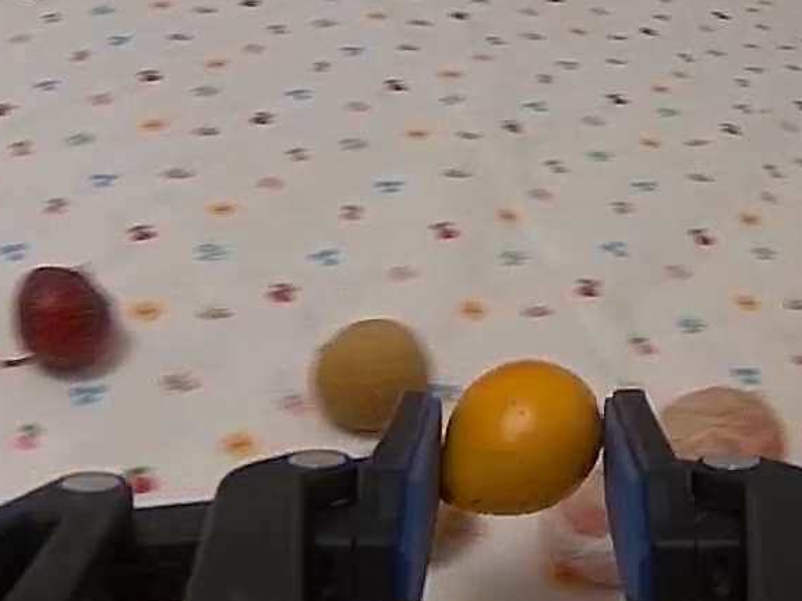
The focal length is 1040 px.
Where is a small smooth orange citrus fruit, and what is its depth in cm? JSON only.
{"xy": [520, 438], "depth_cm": 14.9}
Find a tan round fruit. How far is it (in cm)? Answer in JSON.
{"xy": [371, 375], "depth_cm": 23.1}
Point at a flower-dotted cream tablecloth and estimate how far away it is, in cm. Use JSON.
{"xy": [288, 131], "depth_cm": 33.6}
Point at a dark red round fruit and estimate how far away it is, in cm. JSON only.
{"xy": [64, 320], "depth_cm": 22.1}
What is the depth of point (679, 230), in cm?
33.8
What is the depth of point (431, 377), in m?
0.242
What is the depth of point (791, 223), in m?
0.356
